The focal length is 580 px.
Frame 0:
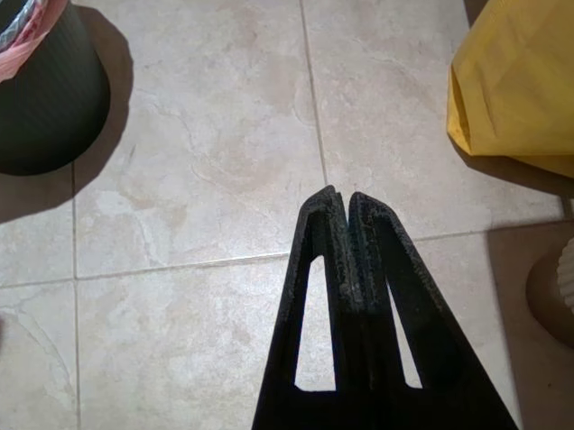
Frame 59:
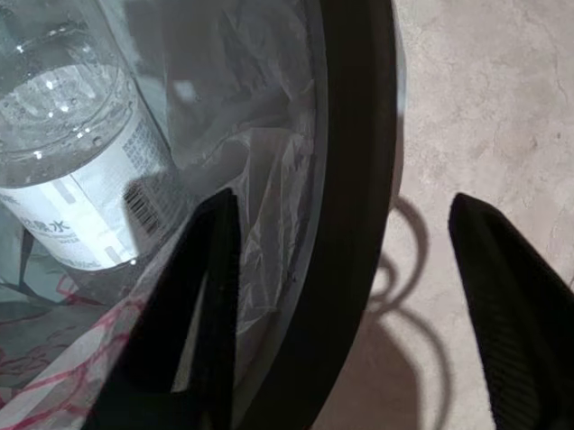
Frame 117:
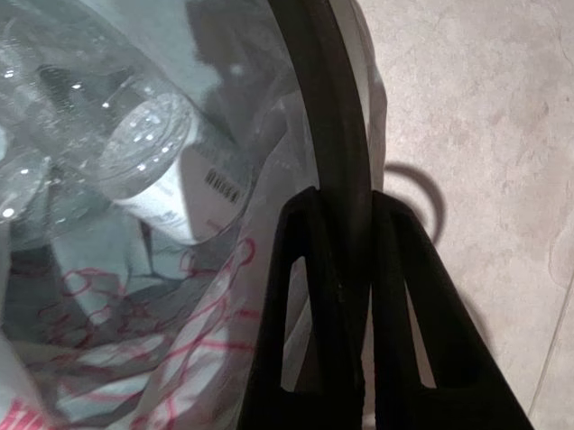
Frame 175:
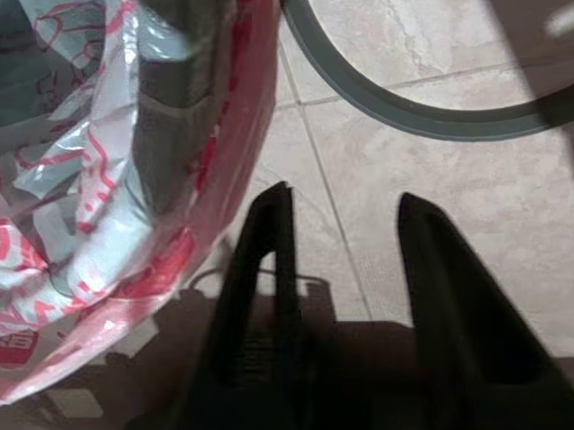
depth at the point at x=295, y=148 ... 454 mm.
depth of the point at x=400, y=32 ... 383 mm.
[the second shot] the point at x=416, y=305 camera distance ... 408 mm.
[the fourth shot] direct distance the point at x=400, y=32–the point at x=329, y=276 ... 241 mm.
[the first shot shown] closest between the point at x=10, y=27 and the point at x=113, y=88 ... The point at x=10, y=27.
